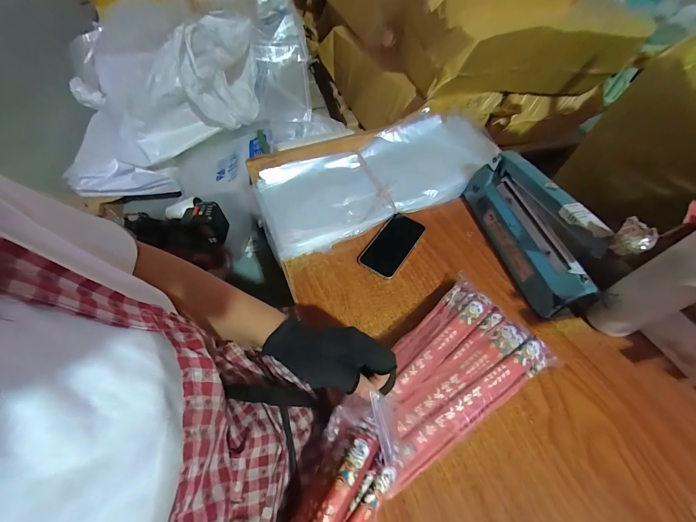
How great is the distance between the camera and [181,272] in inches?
13.61

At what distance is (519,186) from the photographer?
1.759 feet

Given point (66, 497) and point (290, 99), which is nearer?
point (66, 497)

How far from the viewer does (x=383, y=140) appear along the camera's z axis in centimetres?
68.5

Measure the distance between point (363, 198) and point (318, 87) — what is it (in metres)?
1.189

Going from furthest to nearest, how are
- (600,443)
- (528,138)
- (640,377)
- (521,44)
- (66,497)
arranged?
(528,138) → (521,44) → (640,377) → (600,443) → (66,497)

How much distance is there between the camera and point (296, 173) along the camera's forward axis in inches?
24.91

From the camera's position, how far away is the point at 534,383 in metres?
0.431

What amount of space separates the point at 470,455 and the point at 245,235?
2.711 feet

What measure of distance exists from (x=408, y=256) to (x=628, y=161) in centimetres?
58.1

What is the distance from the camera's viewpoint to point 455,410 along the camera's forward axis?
36.3 cm

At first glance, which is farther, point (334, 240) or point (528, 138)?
point (528, 138)

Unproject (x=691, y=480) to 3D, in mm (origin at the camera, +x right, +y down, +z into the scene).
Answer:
(437, 279, 373)

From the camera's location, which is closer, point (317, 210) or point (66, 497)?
point (66, 497)

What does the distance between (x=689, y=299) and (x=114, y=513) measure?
2.000 ft

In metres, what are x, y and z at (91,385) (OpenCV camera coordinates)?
(-0.150, 0.073, 0.172)

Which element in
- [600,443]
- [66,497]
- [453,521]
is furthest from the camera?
[600,443]

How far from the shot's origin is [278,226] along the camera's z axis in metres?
0.582

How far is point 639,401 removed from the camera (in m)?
0.423

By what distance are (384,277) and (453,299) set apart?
122 millimetres

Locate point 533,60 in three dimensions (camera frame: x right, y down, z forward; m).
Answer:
(0.612, -0.660, 0.967)

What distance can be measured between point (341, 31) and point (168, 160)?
3.014ft

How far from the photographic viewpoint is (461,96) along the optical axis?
1.017 metres
